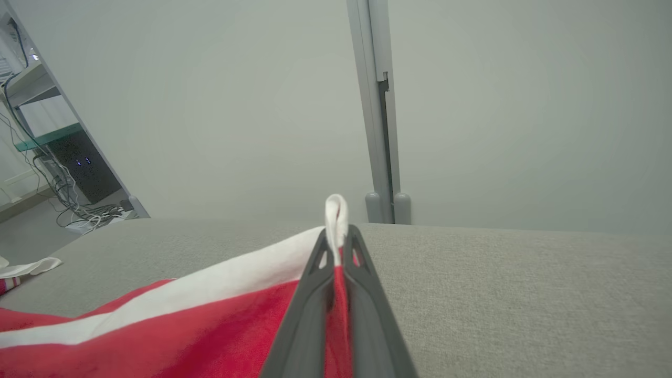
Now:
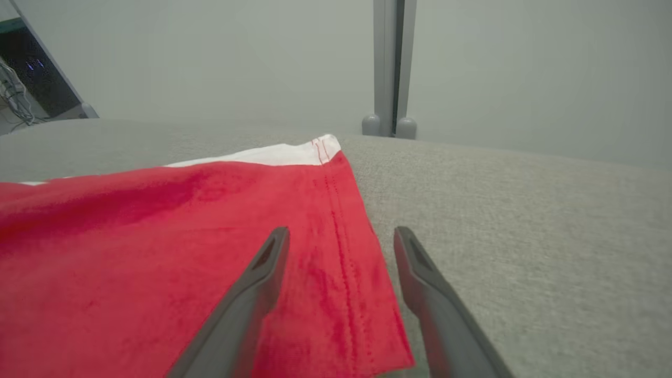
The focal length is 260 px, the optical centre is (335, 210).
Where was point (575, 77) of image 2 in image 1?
[529, 154]
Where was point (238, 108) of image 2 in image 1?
[262, 194]
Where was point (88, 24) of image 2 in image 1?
[142, 138]
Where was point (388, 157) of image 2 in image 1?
[380, 248]
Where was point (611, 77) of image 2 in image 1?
[559, 151]
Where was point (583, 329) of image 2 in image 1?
[490, 358]
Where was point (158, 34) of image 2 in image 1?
[199, 144]
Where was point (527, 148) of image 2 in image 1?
[507, 209]
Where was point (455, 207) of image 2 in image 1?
[422, 284]
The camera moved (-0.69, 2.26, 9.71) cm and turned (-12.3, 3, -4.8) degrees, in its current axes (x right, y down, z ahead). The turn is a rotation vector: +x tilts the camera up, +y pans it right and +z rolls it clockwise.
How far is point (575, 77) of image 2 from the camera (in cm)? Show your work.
In image 1: (529, 154)
Lens distortion: too large to triangulate
Estimated depth ≈ 37.0 cm
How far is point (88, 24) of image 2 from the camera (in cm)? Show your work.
In image 1: (142, 138)
Lens distortion: too large to triangulate
Estimated depth ≈ 61.9 cm
